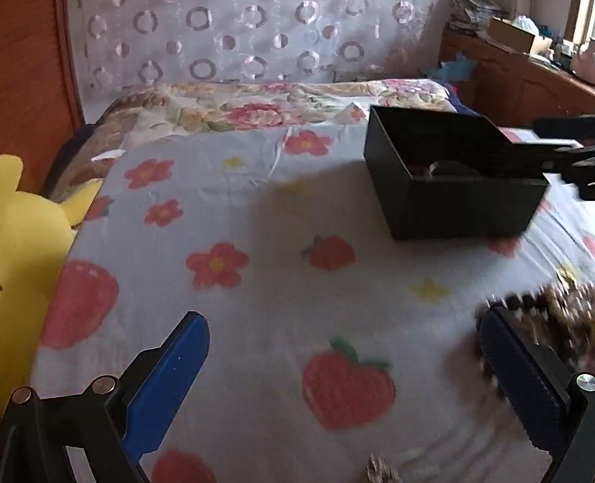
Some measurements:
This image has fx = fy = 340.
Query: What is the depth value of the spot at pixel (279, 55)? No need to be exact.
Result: 1.84 metres
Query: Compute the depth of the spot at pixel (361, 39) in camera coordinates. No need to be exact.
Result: 1.82 metres
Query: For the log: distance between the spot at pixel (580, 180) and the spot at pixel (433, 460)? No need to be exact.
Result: 0.16 metres
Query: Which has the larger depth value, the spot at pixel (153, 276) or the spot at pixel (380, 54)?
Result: The spot at pixel (380, 54)
